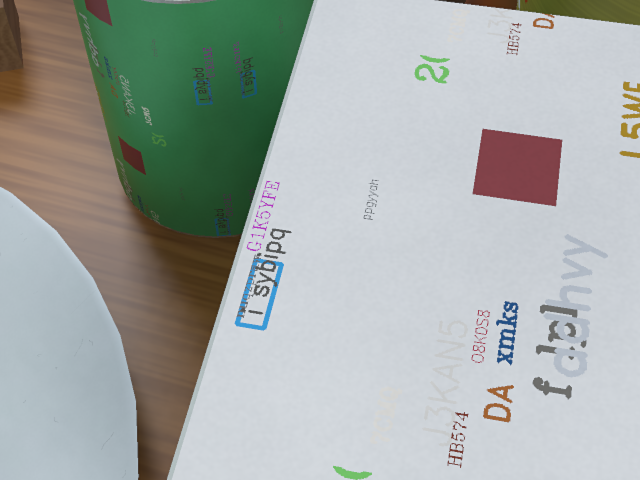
Q: For my depth test, please say which of the surface at x=501, y=233 and the surface at x=42, y=5 is the farther object. Reply in plain English.
A: Comparing the surface at x=42, y=5 and the surface at x=501, y=233, the more distant object is the surface at x=42, y=5.
Q: Range to the surface at x=587, y=337? (Unit: cm) No need to be exact. Reply in plain English.
A: The estimated depth of the surface at x=587, y=337 from the camera is 14 centimeters.
Q: Which is farther out, the surface at x=240, y=221 or the surface at x=199, y=46? Reply in plain English.
A: Comparing the surface at x=240, y=221 with the surface at x=199, y=46, the object at greater depth is the surface at x=240, y=221.
Q: is the surface at x=192, y=161 more distant from the lens than the surface at x=201, y=19
Write 1 for yes and 0 for no.
A: 1
Q: Between the surface at x=587, y=337 and the surface at x=192, y=161, how far is it? (Unit: cm) No need to be exact. Reply in plain English.
A: From the surface at x=192, y=161 to the surface at x=587, y=337 it is 20 centimeters.
Q: Give the 3D distance separating the surface at x=201, y=19 and the surface at x=199, y=46. (Unit: cm) No need to be exact. Reply in plain English.
A: Straight-line distance, the surface at x=201, y=19 to the surface at x=199, y=46: 1 centimeter.
